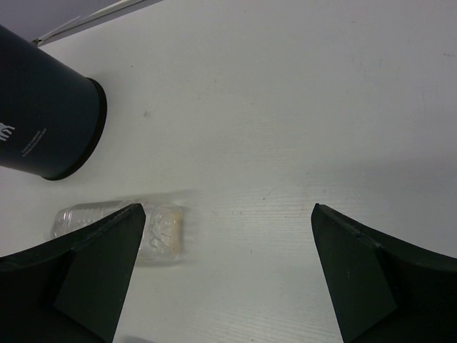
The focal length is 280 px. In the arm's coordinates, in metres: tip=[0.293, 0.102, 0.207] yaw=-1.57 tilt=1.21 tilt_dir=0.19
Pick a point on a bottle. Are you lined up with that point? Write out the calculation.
Bottle: pixel (161, 246)
Going straight down, the gripper lands at: (305, 237)
Offset right in the image ≈ -0.208 m
Offset up in the image ≈ -0.006 m
Image right, in the arm's axes = (cos(yaw), sin(yaw)) = (cos(-1.57), sin(-1.57)) = (0.001, -1.000)
Image up, in the arm's axes = (-sin(yaw), cos(yaw)) = (1.000, 0.001)
Move = offset right × image right + offset up × image up = -0.208 × (0.001, -1.000) + (-0.006) × (1.000, 0.001) = (-0.006, 0.208) m
Goal = tip + move = (0.293, 0.102) + (-0.006, 0.208) = (0.287, 0.310) m
Distance to move = √((-0.006)² + 0.208²) = 0.208 m
Lined up (within 0.02 m)? 0.208 ≥ 0.02, so no
